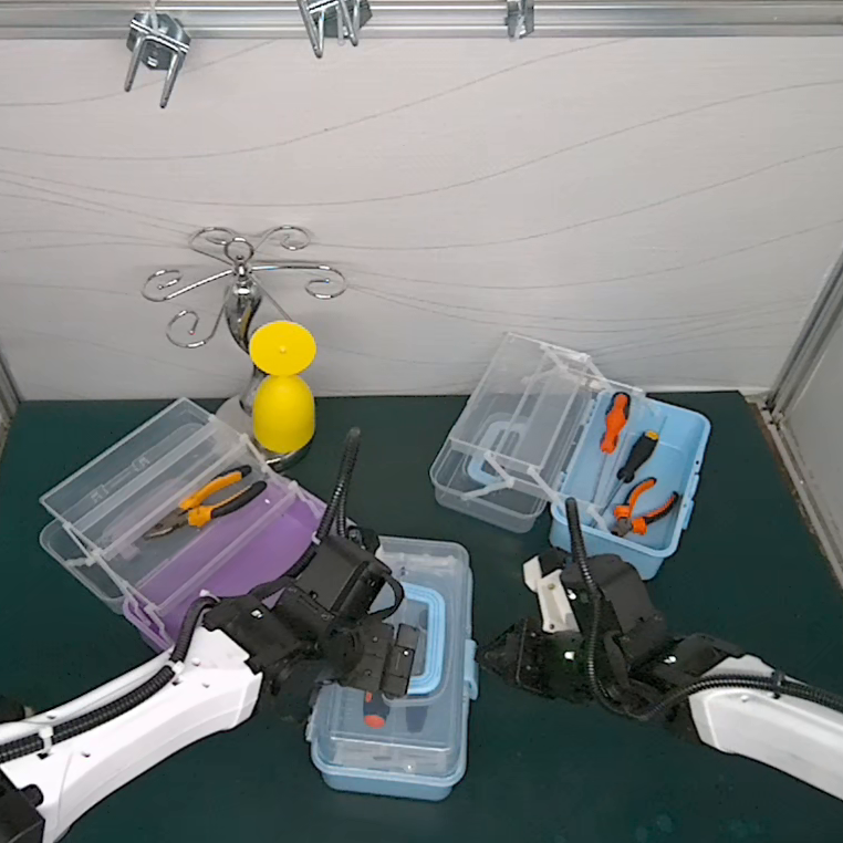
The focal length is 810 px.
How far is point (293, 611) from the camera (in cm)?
65.2
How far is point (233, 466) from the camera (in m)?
1.03
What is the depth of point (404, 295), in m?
1.14
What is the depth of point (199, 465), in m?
1.02
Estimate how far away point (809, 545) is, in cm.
109.1
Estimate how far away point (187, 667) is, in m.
0.55
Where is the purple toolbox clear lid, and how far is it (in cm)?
(164, 495), 98.8 cm
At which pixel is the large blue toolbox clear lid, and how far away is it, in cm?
(363, 742), 80.5 cm
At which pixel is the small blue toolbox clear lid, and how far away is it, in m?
(512, 455), 1.039 m
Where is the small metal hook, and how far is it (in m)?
(521, 9), 0.804 m
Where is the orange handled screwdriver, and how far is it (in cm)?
(621, 409), 110.1 cm
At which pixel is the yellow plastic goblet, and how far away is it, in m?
(284, 405), 0.984 m
